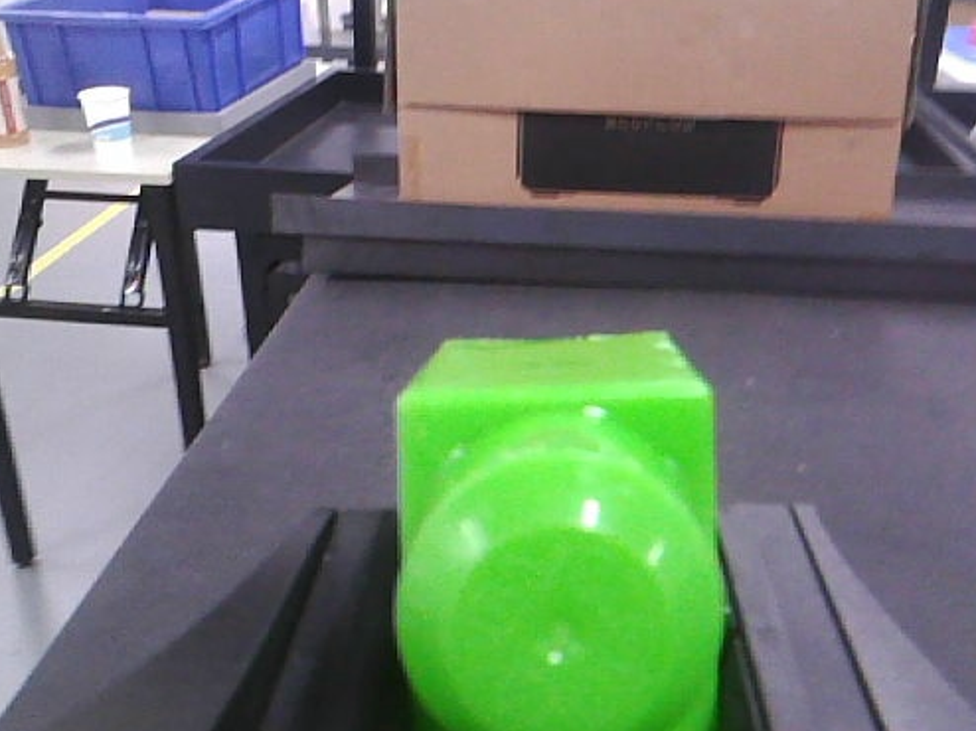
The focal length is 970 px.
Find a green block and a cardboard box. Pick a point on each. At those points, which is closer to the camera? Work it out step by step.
Green block: at (562, 599), depth ≈ 7.7 cm
Cardboard box: at (558, 81), depth ≈ 86.9 cm
Depths: 7.7 < 86.9
Answer: green block
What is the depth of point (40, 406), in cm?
205.1
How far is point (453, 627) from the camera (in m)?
0.079
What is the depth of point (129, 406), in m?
2.046
